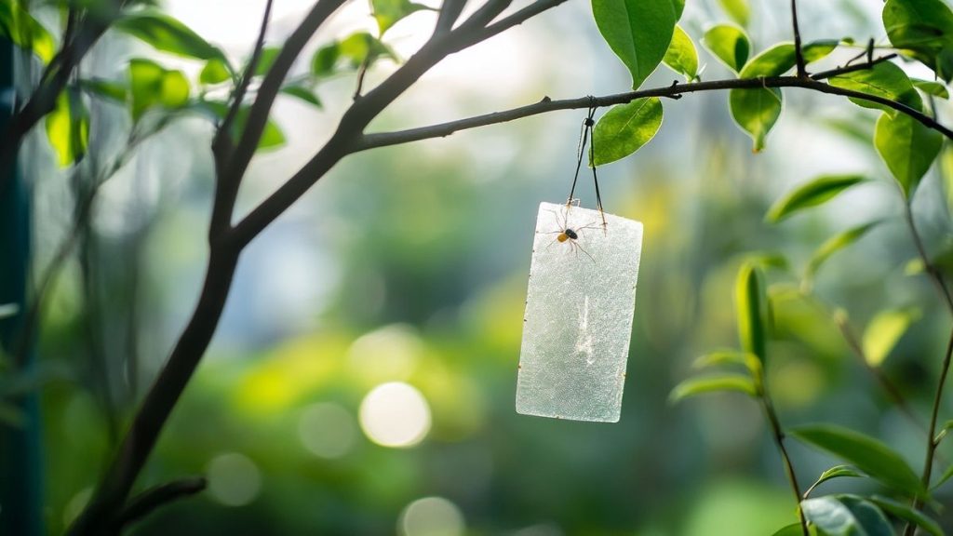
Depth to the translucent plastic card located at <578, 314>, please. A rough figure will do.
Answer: Looking through the camera, the translucent plastic card located at <578, 314> is about 56 cm away.
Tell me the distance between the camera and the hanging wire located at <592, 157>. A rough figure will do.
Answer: From the look of it, the hanging wire located at <592, 157> is 52 cm from the camera.
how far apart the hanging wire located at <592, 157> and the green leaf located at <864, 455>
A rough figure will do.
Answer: The segment joining the hanging wire located at <592, 157> and the green leaf located at <864, 455> has a length of 18 cm.
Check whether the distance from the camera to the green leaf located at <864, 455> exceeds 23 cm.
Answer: Yep
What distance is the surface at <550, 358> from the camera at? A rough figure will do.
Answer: The scene depth at the surface at <550, 358> is 55 cm.
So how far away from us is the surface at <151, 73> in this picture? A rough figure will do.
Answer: Relative to the camera, the surface at <151, 73> sits at a depth of 62 cm.
